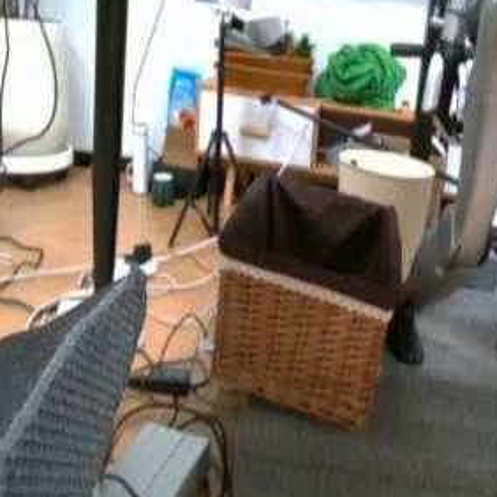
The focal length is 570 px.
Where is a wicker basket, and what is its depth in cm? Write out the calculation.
Position in the image: (298, 346)
Edge pixels: (217, 320), (378, 372)
Span in the image = sqrt((378 - 217)**2 + (372 - 320)**2) = 169 px
Physical span ~ 29.1 cm
Distance = focal length * physical span / span in the image = 570 * 29.1 / 169 = 98.1 cm
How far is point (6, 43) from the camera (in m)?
2.11
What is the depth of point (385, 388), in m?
1.16
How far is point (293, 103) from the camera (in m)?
2.28
